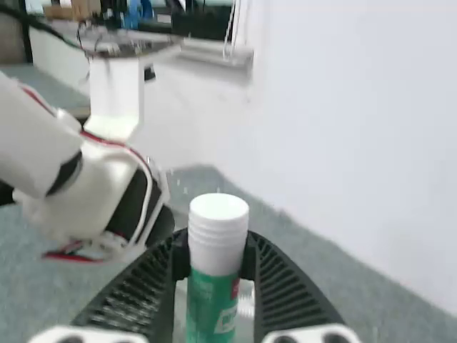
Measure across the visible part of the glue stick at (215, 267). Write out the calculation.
Real size ≈ 1.8 cm
Endpoints: (191, 267), (240, 268)
Apparent size = √((240 − 191)² + (268 − 267)²) = 49 px
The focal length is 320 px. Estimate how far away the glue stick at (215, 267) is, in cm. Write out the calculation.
Depth = focal length × real size ÷ apparent size = 320 × 1.8 ÷ 49 = 11.8 cm
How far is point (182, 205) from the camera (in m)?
0.591
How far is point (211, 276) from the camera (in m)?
0.115
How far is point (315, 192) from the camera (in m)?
0.571
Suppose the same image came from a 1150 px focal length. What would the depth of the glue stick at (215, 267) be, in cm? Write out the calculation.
Depth = focal length × real size ÷ apparent size = 1150 × 1.8 ÷ 49 = 42.2 cm
